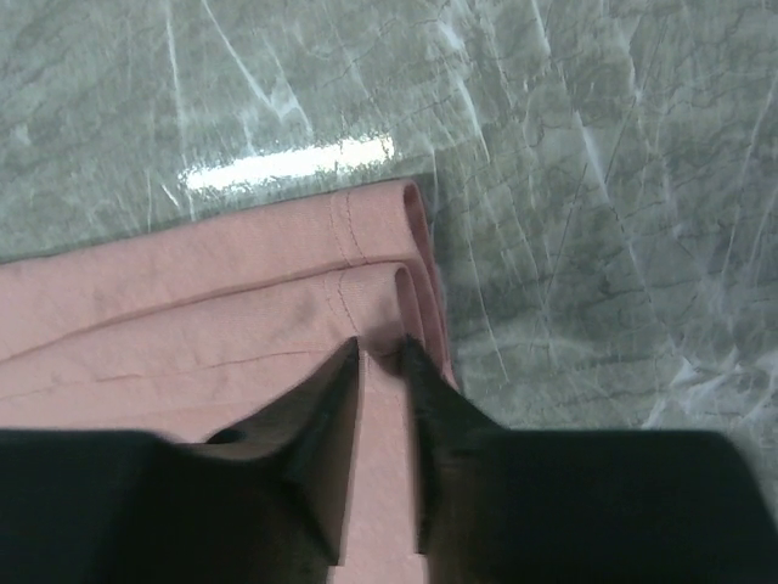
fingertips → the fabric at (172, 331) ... 9.0 cm
